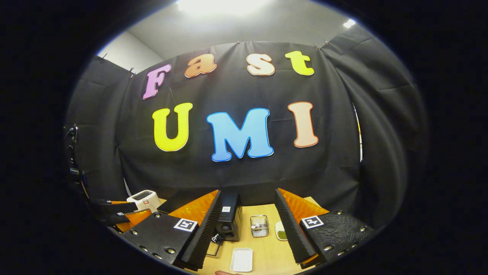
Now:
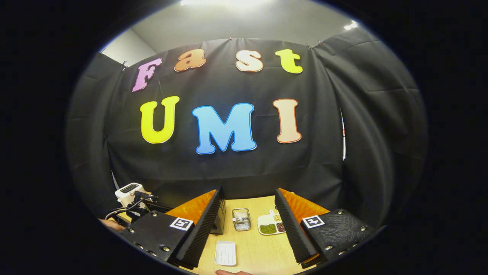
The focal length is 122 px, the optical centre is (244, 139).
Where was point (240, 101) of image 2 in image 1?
[255, 106]
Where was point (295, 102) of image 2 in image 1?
[310, 105]
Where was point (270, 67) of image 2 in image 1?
[282, 70]
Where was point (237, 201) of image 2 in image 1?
[255, 208]
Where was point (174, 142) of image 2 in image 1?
[188, 149]
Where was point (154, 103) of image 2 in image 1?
[167, 110]
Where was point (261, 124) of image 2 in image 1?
[278, 129]
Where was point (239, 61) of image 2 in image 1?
[250, 65]
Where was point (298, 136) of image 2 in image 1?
[315, 139]
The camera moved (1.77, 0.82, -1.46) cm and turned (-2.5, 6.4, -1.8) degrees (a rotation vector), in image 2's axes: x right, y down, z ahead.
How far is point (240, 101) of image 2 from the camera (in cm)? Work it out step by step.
Same point in image 1: (255, 106)
Lens distortion: too large to triangulate
Depth by eye ≈ 67.0 cm
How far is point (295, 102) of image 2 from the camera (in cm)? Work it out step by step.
Same point in image 1: (310, 105)
Lens distortion: too large to triangulate
Depth by eye ≈ 69.3 cm
